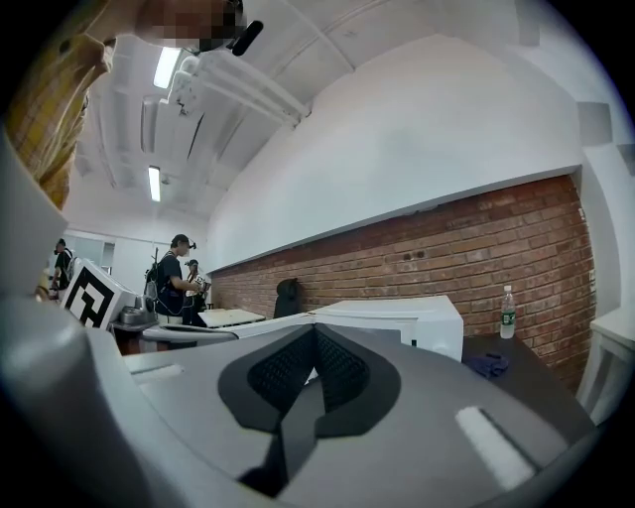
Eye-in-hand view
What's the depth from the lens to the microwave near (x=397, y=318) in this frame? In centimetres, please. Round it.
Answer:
32 centimetres
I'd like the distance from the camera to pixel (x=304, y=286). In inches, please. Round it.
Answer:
48 inches
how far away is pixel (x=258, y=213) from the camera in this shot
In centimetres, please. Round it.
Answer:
164 centimetres
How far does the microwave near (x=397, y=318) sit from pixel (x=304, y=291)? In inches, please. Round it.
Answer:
38 inches
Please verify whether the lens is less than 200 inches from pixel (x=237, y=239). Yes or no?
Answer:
yes
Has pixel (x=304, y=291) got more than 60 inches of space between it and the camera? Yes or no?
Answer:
no
